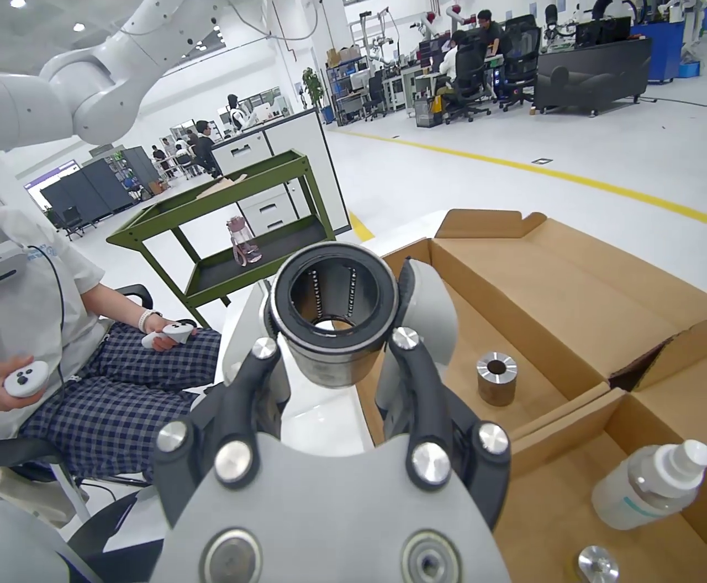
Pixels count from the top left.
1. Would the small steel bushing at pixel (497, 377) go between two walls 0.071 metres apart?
Yes.
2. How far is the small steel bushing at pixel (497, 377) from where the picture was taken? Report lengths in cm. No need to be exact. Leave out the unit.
26
